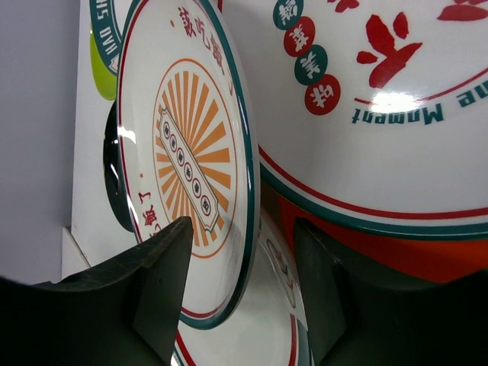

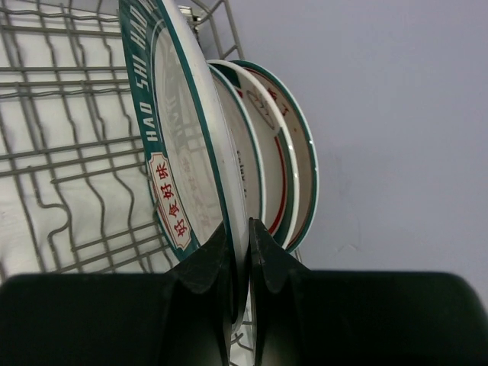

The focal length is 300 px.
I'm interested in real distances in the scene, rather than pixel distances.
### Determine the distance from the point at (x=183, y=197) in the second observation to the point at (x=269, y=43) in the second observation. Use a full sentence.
The straight-line distance between the point at (x=183, y=197) in the second observation and the point at (x=269, y=43) in the second observation is 23.0 cm.

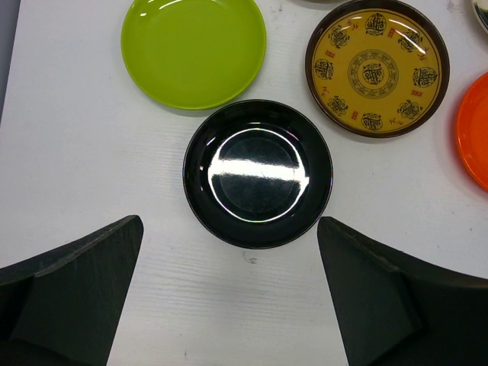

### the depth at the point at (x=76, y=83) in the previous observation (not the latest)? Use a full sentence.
Judging by eye, the point at (x=76, y=83) in the previous observation (not the latest) is 31.8 cm from the camera.

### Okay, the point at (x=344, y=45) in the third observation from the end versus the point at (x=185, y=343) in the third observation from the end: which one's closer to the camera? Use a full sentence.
Comparing how far the point at (x=344, y=45) in the third observation from the end and the point at (x=185, y=343) in the third observation from the end are from the camera, the nearer is the point at (x=344, y=45) in the third observation from the end.

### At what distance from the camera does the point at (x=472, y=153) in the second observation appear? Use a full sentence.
From the lens, the point at (x=472, y=153) in the second observation is about 22.6 cm away.

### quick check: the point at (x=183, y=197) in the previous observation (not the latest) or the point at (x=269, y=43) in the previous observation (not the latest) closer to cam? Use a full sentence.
Of the point at (x=183, y=197) in the previous observation (not the latest) and the point at (x=269, y=43) in the previous observation (not the latest), nearest the camera position is the point at (x=183, y=197) in the previous observation (not the latest).

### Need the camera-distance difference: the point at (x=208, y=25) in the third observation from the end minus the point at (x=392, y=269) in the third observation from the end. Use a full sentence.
The extra depth of the point at (x=208, y=25) in the third observation from the end over the point at (x=392, y=269) in the third observation from the end is 4.3 cm.

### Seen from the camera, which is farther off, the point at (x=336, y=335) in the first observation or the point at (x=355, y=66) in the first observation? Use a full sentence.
Measured from the camera, the farther of the point at (x=336, y=335) in the first observation and the point at (x=355, y=66) in the first observation is the point at (x=355, y=66) in the first observation.

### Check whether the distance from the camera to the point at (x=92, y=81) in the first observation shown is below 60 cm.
Yes.

